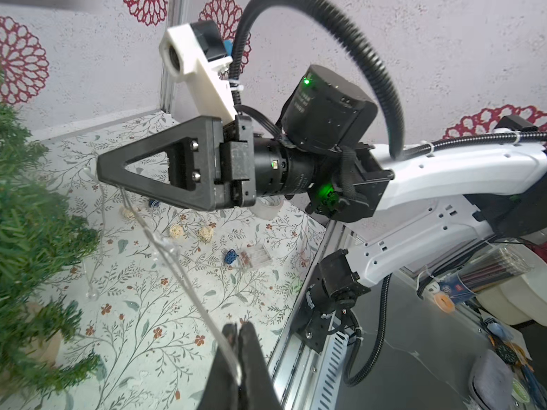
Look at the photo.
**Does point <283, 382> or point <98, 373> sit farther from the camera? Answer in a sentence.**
Out of point <283, 382> and point <98, 373>, the one further from the camera is point <283, 382>.

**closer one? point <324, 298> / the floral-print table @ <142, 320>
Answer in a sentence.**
From the camera's viewpoint, the closer of point <324, 298> and the floral-print table @ <142, 320> is the floral-print table @ <142, 320>.

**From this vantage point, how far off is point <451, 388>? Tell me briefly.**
The picture puts point <451, 388> at a depth of 57.7 cm.

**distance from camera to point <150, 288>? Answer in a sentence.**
From the viewpoint of this photo, point <150, 288> is 41.9 cm away.

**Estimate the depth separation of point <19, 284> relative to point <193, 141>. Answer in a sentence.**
With point <193, 141> set to zero depth, point <19, 284> sits at 3.0 cm.

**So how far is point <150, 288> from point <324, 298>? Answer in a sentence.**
The segment joining point <150, 288> and point <324, 298> has a length of 34.6 cm.

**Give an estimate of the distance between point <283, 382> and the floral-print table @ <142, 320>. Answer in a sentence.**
Measured in 3D, the distance from point <283, 382> to the floral-print table @ <142, 320> is 26.8 cm.

